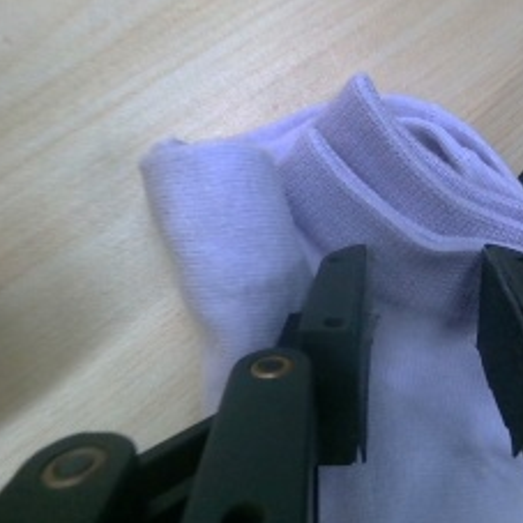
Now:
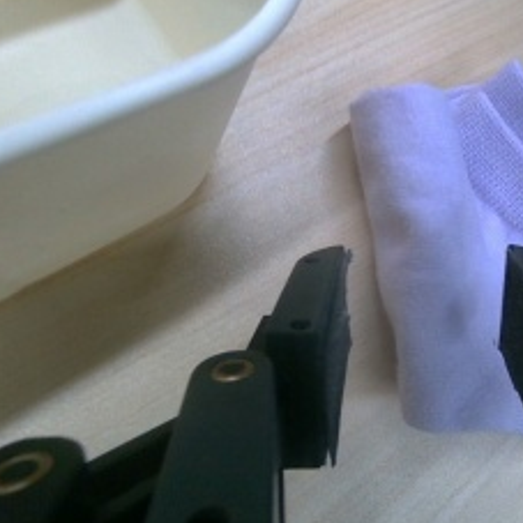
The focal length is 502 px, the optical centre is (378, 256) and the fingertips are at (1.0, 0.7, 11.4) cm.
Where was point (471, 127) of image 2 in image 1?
[303, 179]
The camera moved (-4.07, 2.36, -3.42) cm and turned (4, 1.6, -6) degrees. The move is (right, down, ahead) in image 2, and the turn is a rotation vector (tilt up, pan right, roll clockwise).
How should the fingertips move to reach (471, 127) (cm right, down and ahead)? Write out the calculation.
Match in image 1: (303, 179)
Lens distortion: small
With the camera's turn undone = (303, 179) rotated by (-4, -1.6, 6) degrees = (296, 206)
Shift in x = 296 - 471 = -175 px
Pixels from centre = 296 - 378 = -82 px
Depth = (focal length × move right - pixels from centre × move ahead) / shift = (502 × (-4.07) - (-82) × (-3.42)) / (-175) = (-2043.14 - 280.44) / (-175) = -2323.58 / (-175) = 13.3 cm
Right of the camera = (x - centre x) × depth / focal length = (471 - 378) × 13.3 / 502 = 2.5 cm
Down from the camera = (y - centre y) × depth / focal length = (127 - 256) × 13.3 / 502 = -3.4 cm
Offset = (right, down, depth) - fingertips = (2.5, -3.4, 13.3) - (1.0, 0.7, 11.4) = (1.5, -4.1, 1.9) cm
Between the fingers? no
